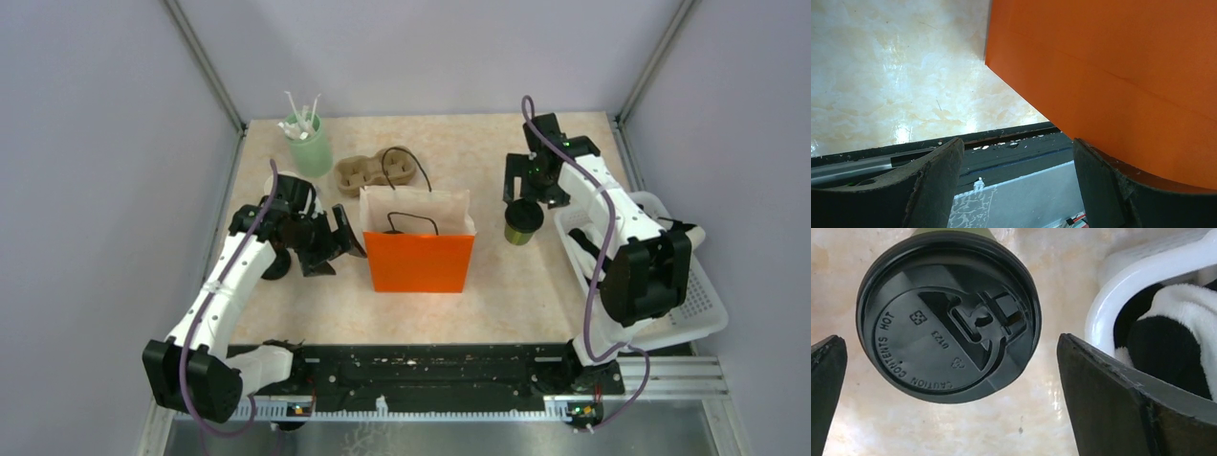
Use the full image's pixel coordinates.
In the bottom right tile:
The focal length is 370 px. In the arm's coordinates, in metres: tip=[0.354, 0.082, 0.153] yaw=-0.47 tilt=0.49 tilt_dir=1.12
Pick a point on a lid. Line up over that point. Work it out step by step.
Lid: at (950, 317)
Spot straight below the gripper: (952, 322)
Offset right in the picture ~ -0.001 m
Offset up in the picture ~ 0.003 m
Picture right, in the arm's axes = (cos(yaw), sin(yaw)) = (cos(-0.47), sin(-0.47)) = (0.892, -0.453)
Picture up, in the arm's axes = (-sin(yaw), cos(yaw)) = (0.453, 0.892)
Move = offset right * picture right + offset up * picture up = -0.001 * (0.892, -0.453) + 0.003 * (0.453, 0.892) = (0.000, 0.003) m
New position = tip + move = (0.354, 0.082) + (0.000, 0.003) = (0.354, 0.085) m
Length of the move = sqrt(0.000**2 + 0.003**2) = 0.003 m
Lined up to begin with (within 0.02 m)? 0.003 < 0.02, so yes
